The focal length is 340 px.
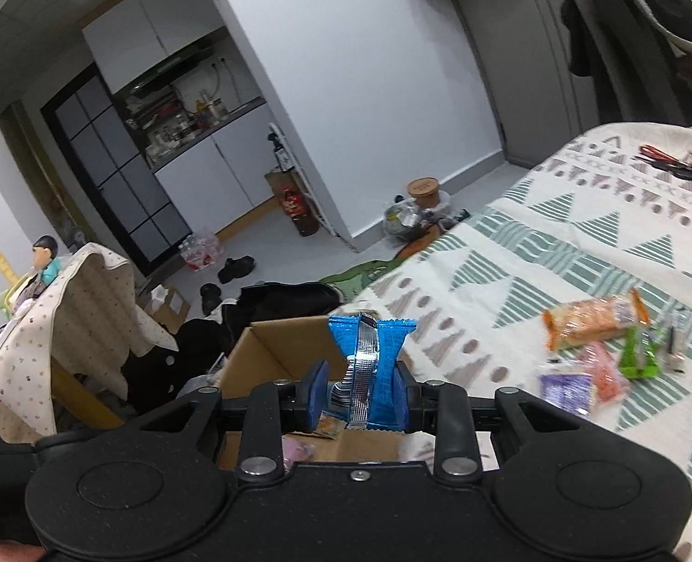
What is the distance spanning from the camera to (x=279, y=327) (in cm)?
33.3

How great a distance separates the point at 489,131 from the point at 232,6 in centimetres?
127.1

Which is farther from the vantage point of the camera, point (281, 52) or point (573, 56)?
point (281, 52)

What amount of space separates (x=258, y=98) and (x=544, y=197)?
2.644 meters

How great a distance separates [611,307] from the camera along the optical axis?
0.778ft

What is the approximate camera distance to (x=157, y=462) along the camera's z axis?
0.169 ft

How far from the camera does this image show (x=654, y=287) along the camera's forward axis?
0.781 feet

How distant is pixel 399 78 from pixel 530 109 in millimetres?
587

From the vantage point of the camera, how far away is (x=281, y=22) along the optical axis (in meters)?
0.965

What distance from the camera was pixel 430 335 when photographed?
35.2 centimetres

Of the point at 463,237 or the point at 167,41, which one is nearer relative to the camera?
the point at 463,237

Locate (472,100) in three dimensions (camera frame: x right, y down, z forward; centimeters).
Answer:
(57.5, -84.1, 134.9)

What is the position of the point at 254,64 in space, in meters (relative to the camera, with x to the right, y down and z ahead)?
(-0.357, -0.820, 1.081)

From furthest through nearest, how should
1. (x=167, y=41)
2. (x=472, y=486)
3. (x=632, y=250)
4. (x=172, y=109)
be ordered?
(x=172, y=109) > (x=167, y=41) > (x=632, y=250) > (x=472, y=486)

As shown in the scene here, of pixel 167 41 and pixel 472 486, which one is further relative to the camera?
pixel 167 41

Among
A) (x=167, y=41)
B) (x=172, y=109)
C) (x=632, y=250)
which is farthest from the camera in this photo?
(x=172, y=109)

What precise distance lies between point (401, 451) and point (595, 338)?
0.650ft

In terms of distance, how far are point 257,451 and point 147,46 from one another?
2.741 m

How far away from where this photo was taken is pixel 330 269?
1472mm

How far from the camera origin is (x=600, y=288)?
11.02 inches

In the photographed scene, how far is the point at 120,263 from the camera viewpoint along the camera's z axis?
629 mm

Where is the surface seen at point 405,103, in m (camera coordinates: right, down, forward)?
(0.239, -0.732, 1.264)

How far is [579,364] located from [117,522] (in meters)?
0.291
